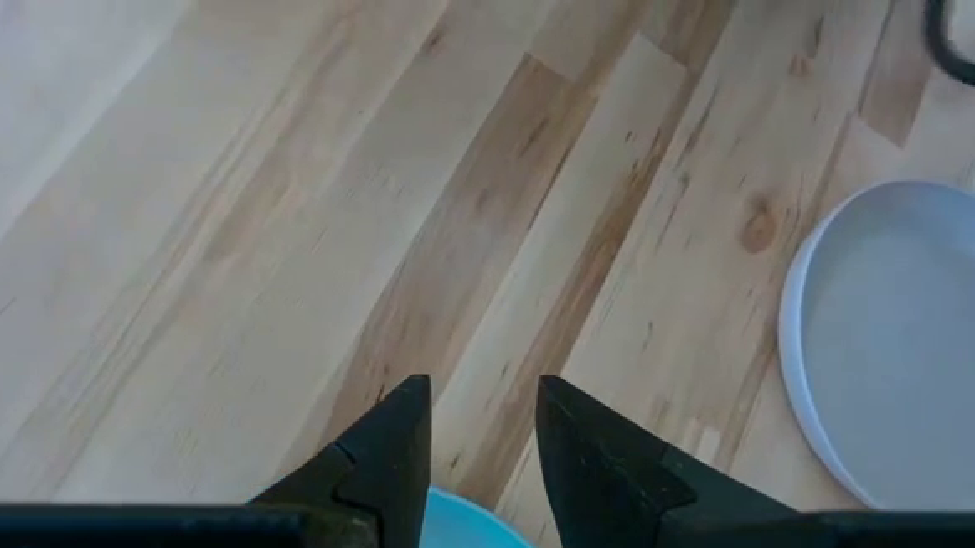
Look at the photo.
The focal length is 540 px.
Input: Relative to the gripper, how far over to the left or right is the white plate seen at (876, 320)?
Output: 0.226 m right or so.
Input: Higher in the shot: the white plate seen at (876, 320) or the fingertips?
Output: In the shot, the white plate seen at (876, 320) appears higher than the fingertips.
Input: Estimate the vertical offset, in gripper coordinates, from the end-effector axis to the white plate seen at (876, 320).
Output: Move 0.052 m down.
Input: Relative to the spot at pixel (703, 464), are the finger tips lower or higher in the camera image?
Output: The finger tips are higher in the camera image.
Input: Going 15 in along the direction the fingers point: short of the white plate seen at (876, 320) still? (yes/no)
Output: No.
